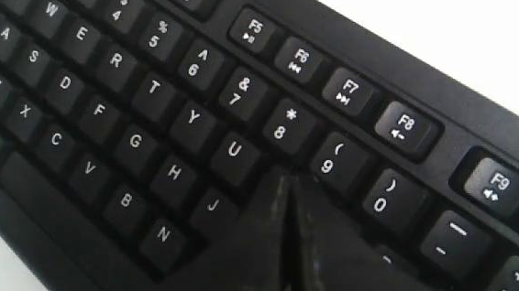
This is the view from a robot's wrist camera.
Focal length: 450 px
> tcp to the keyboard at pixel (101, 68) along the approach axis, how far
Options: 0.061 meters | 0.040 meters
0.061 meters
> wrist camera vertical offset from the tool axis to the keyboard at pixel (101, 68)
Options: down: 0.028 meters | up: 0.028 meters
up: 0.028 meters
> Where does the keyboard at pixel (101, 68) sit, left or right, with respect to the gripper?
Options: right | left
left
